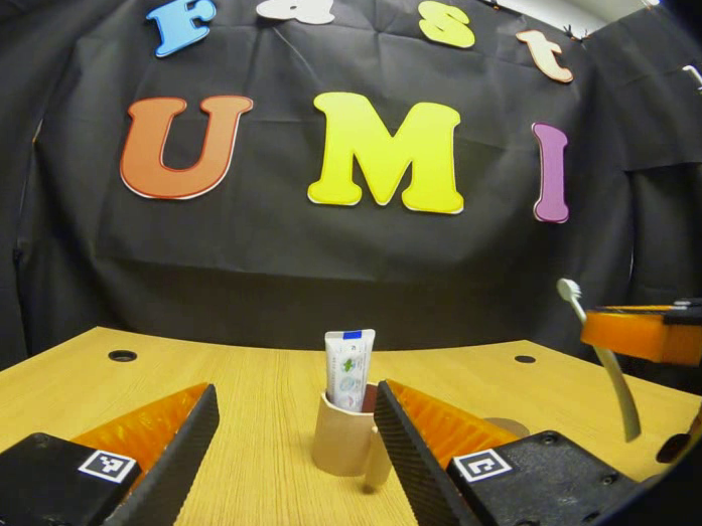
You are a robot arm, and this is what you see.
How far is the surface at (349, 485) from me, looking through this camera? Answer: 25.0 cm
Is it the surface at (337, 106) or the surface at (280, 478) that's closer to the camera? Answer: the surface at (280, 478)
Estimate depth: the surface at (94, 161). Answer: 56.6 cm
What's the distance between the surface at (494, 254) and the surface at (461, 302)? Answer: 15.7 cm
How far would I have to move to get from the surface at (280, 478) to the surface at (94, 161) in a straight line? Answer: 83.7 cm
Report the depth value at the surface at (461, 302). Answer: 76.2 cm
